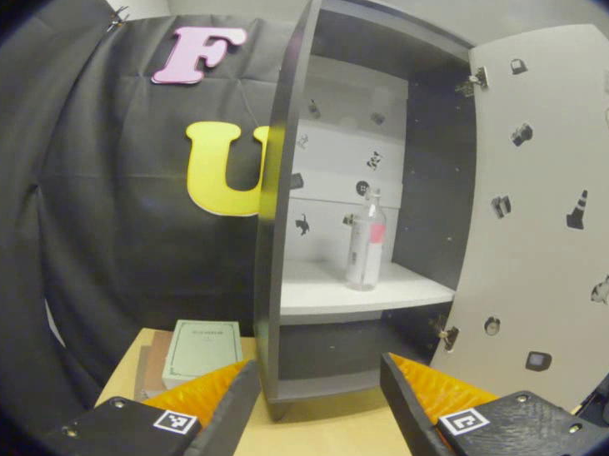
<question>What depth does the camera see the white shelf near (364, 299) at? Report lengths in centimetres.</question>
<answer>42.9 centimetres</answer>
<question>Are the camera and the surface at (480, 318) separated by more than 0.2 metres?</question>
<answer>yes</answer>
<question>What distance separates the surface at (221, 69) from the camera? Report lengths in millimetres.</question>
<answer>753 millimetres</answer>
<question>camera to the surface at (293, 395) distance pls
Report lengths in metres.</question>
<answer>0.401 metres</answer>
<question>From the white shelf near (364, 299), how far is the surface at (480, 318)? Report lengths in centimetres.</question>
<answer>23.4 centimetres</answer>
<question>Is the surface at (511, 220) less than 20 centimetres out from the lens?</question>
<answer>no</answer>
